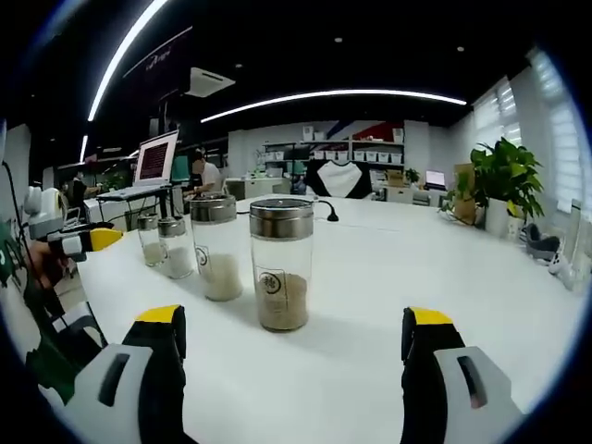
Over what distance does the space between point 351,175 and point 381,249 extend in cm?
104.3

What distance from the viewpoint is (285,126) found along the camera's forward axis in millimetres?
5297

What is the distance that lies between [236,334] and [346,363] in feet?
0.35

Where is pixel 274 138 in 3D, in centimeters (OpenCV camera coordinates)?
(-61.1, -252.1, 549.9)

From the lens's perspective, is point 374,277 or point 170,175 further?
point 170,175

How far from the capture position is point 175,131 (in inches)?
26.26

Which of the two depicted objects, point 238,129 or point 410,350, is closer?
point 410,350

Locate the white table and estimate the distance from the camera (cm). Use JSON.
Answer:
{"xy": [444, 277], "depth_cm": 23.7}

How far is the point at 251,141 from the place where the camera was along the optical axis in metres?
5.76

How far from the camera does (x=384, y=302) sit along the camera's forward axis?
205 millimetres

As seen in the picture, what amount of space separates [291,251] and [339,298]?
0.12 metres

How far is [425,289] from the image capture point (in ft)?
0.71

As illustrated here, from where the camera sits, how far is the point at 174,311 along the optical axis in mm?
84

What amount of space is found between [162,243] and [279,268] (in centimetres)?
19.8

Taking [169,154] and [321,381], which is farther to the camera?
[169,154]

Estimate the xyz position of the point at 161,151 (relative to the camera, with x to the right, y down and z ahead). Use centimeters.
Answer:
(-59.8, -31.7, 68.6)

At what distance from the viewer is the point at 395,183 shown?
253.9cm

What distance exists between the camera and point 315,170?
1362 mm
